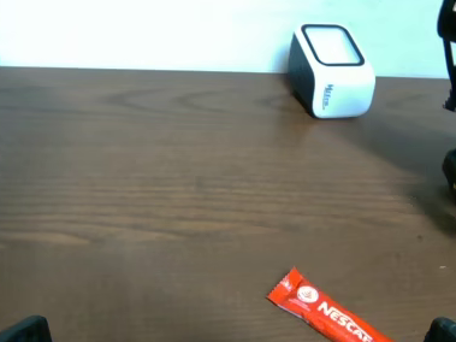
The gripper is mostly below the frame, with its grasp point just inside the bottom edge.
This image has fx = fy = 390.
How far must you still advance to be level with the long red snack wrapper @ (295, 295)?
a: 31.0 centimetres
b: 62.5 centimetres
c: 15.3 centimetres
d: 126.2 centimetres

c: 15.3 centimetres

Tell me whether the white barcode scanner @ (332, 78) is left or right of the end effector.
a: right
b: left

a: right

In this wrist-cam shot, is the long red snack wrapper @ (295, 295) right of the fingers?
a: No
b: Yes

b: Yes

How far back from the lens is the white barcode scanner @ (332, 78)?
a: 18.2 centimetres
b: 48.2 centimetres
c: 11.2 centimetres
d: 29.6 centimetres

b: 48.2 centimetres

